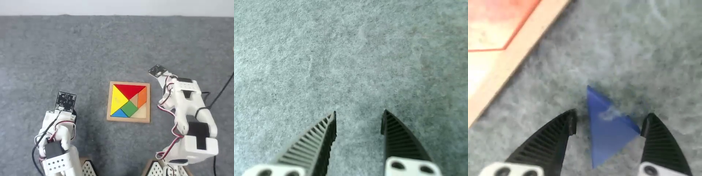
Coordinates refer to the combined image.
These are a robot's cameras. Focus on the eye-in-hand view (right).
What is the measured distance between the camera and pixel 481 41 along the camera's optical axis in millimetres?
86

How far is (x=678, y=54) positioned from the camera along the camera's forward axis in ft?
0.328

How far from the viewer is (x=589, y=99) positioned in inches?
4.17

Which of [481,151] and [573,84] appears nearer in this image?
[573,84]

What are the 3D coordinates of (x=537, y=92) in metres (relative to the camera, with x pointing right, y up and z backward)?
(-0.034, -0.003, -0.109)

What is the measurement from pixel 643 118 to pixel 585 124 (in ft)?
0.137

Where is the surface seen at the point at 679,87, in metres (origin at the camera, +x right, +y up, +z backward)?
(0.059, 0.001, -0.108)

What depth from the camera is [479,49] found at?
8.9cm

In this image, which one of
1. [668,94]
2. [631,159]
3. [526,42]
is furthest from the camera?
[631,159]

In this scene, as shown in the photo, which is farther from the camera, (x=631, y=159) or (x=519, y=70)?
(x=631, y=159)

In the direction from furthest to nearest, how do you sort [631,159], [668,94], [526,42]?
[631,159], [668,94], [526,42]

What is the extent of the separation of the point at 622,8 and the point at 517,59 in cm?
6.3

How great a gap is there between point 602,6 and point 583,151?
103 millimetres

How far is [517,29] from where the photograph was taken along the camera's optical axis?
8.4 cm

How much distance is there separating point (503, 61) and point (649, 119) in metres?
0.095

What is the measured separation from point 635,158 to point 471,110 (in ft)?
0.402

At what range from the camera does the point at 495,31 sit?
0.277 ft

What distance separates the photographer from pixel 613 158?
5.26 inches

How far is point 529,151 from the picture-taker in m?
0.085

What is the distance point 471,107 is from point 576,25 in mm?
82

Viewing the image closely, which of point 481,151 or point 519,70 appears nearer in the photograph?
point 519,70

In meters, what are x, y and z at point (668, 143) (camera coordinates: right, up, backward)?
(0.043, -0.030, -0.090)

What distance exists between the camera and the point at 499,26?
8.3cm
